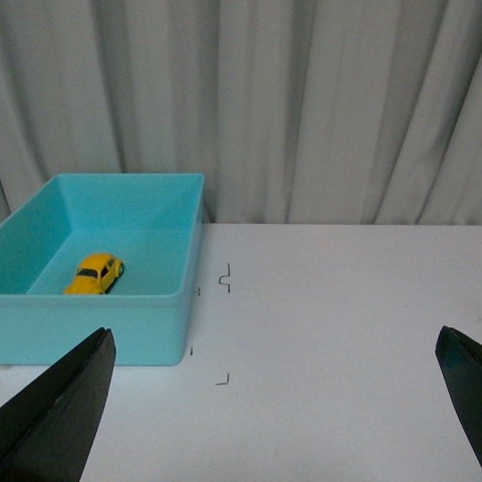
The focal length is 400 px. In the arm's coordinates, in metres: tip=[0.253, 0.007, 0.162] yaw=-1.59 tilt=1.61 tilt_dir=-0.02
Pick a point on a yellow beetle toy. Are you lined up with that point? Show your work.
Yellow beetle toy: pixel (94, 273)
Spot straight below the gripper: below the picture
Error right in the picture ≈ -0.174 m
Error up in the picture ≈ 0.340 m
Picture right, in the arm's axes = (cos(yaw), sin(yaw)) = (cos(-1.59), sin(-1.59)) = (-0.019, -1.000)
Picture up, in the arm's axes = (-sin(yaw), cos(yaw)) = (1.000, -0.019)
Move = error right * picture right + error up * picture up = -0.174 * (-0.019, -1.000) + 0.340 * (1.000, -0.019) = (0.343, 0.168) m
Goal = tip + move = (0.253, 0.007) + (0.343, 0.168) = (0.596, 0.175) m
Length of the move = sqrt(0.343^2 + 0.168^2) = 0.382 m
Lined up (within 0.02 m)? 0.382 >= 0.02, so no
